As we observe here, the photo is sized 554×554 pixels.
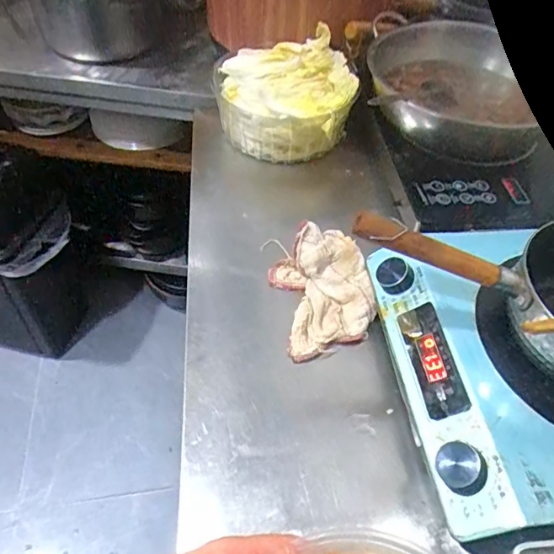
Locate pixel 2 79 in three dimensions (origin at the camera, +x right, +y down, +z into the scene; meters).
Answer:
(-0.669, -0.482, 1.222)

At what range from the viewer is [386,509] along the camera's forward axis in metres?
0.47

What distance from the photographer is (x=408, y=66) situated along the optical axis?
0.81 meters

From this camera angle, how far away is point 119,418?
142.0 centimetres

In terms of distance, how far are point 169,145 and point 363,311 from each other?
892 mm

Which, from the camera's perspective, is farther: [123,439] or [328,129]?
[123,439]

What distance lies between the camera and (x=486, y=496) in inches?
16.88

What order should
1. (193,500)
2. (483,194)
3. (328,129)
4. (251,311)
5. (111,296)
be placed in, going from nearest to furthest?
(193,500)
(251,311)
(483,194)
(328,129)
(111,296)

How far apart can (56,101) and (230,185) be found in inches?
30.66

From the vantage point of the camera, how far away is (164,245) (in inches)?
61.79

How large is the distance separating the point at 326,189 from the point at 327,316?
26.9 cm

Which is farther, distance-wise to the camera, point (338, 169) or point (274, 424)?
point (338, 169)

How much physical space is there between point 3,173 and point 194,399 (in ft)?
2.98

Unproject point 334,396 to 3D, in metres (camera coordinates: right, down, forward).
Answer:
(0.061, 0.128, 0.533)

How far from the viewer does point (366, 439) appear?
20.09 inches

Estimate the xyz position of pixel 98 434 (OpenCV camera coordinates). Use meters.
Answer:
(-0.502, 0.443, 1.410)

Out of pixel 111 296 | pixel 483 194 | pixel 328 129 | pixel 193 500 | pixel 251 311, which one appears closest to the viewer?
pixel 193 500

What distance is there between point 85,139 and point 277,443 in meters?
1.12

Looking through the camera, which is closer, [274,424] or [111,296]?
[274,424]

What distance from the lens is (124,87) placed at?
1.01 meters

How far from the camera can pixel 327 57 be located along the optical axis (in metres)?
0.81

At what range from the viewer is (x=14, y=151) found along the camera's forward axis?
1445mm

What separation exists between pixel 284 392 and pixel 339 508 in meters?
0.12
